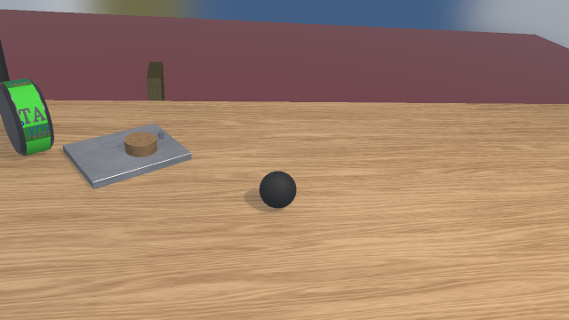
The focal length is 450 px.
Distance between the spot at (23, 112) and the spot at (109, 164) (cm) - 10.2 centimeters
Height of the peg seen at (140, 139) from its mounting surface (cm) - 1.4 centimeters
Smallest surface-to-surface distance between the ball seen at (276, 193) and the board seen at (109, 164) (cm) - 11.3 centimeters
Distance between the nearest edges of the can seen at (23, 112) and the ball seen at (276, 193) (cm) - 24.2 centimeters
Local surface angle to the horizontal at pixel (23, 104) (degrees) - 47 degrees
